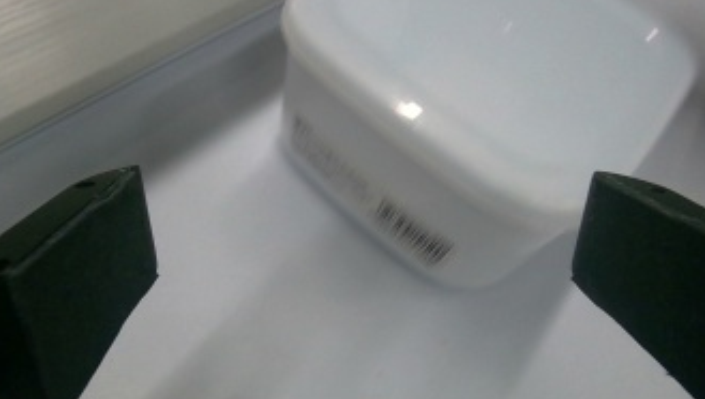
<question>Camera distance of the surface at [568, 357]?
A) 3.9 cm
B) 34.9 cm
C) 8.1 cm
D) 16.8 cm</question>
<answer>D</answer>
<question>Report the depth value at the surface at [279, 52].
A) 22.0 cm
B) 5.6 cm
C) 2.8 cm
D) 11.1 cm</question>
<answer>A</answer>
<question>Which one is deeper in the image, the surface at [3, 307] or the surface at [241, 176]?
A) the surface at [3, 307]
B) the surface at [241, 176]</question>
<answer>B</answer>
